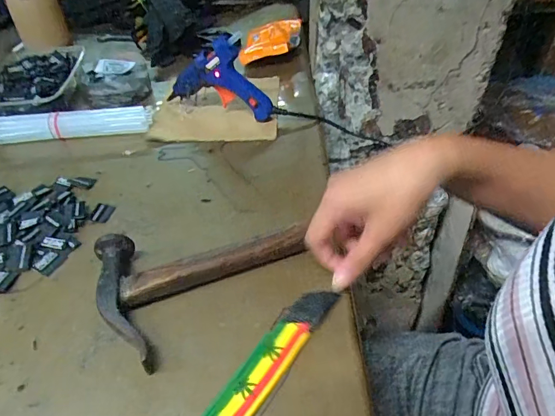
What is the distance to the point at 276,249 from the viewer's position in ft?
1.186

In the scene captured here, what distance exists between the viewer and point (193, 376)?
0.298 meters

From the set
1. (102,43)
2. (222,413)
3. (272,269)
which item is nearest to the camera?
(222,413)

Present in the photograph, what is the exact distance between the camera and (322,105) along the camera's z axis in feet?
2.057

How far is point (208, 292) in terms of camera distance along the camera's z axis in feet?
1.152

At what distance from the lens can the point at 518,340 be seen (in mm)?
214

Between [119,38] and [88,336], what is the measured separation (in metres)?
0.648

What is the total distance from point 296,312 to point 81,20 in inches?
35.21

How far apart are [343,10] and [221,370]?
39.6 cm

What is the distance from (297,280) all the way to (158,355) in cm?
12.4

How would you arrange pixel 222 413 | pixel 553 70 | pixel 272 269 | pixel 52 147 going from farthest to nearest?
1. pixel 553 70
2. pixel 52 147
3. pixel 272 269
4. pixel 222 413

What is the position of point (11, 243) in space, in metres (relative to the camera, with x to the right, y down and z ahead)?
(-0.248, 0.033, 0.392)

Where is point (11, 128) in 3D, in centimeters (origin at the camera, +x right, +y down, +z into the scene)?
(-33.0, -9.9, 52.2)

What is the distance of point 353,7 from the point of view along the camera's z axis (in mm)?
469

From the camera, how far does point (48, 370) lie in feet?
0.996

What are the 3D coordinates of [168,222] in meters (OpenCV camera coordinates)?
(-0.107, 0.014, 0.417)

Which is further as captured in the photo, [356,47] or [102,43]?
[102,43]

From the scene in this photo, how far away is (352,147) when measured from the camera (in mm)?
606

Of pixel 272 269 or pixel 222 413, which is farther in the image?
pixel 272 269

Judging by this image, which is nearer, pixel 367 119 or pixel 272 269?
pixel 272 269

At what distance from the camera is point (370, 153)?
592mm

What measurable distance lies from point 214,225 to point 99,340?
14.5cm

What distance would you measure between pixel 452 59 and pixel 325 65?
0.162 m
